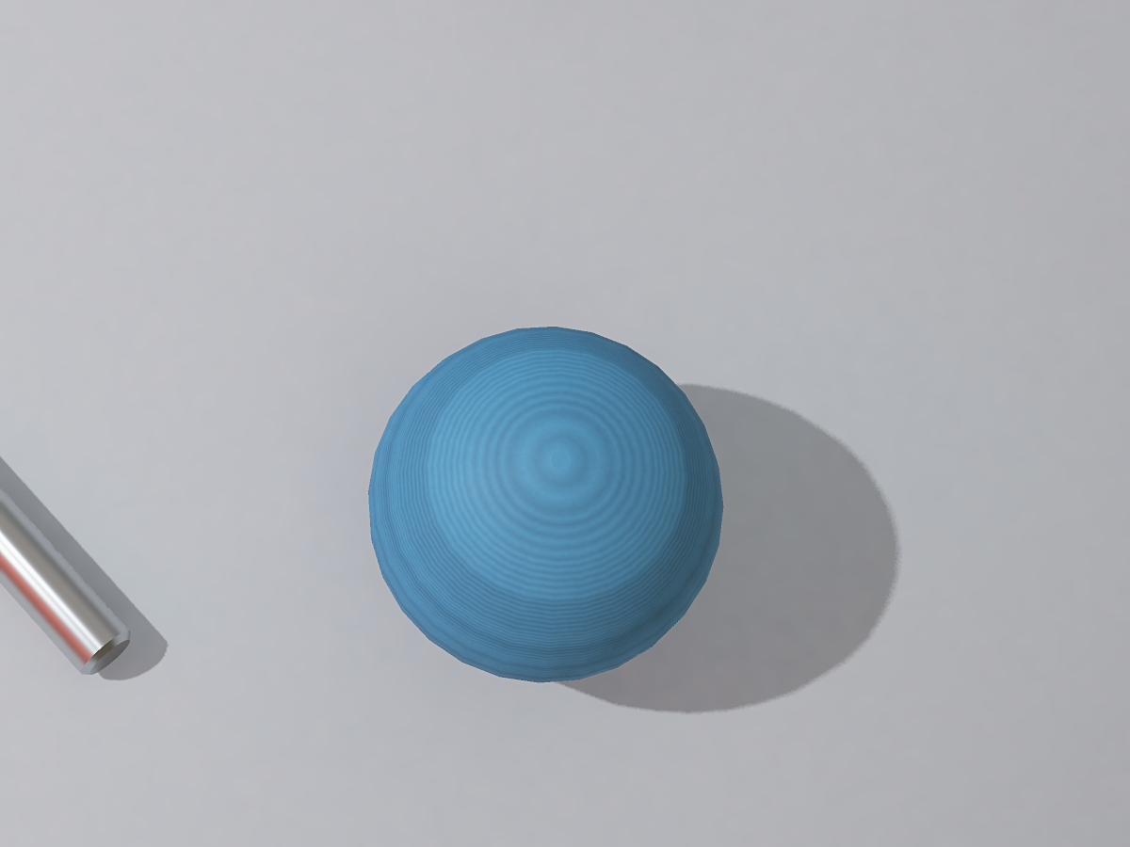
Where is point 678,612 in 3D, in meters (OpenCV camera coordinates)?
(0.018, 0.029, 0.289)

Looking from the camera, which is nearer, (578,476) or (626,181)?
(578,476)

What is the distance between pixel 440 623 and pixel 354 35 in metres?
0.124

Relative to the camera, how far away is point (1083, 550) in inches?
13.20

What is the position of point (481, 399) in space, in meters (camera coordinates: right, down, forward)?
(-0.012, -0.004, 0.278)

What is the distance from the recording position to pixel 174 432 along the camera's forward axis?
326mm

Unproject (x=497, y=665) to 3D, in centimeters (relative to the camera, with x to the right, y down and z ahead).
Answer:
(-1.0, 3.7, 28.7)

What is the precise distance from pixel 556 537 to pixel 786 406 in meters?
0.081

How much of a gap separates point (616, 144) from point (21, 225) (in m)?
0.109

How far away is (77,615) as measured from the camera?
305 mm

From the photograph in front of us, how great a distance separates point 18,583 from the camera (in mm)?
307

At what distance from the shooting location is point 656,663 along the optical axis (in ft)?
1.059

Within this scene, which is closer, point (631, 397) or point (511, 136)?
point (631, 397)

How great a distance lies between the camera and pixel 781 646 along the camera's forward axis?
1.068ft

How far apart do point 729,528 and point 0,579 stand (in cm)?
12.5

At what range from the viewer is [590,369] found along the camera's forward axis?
0.282m

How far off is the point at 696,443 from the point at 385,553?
0.051 metres

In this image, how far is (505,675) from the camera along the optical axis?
0.957 feet

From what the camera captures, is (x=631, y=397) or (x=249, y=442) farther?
(x=249, y=442)

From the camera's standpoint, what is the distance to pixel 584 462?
272 mm

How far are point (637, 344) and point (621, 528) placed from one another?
7.1cm
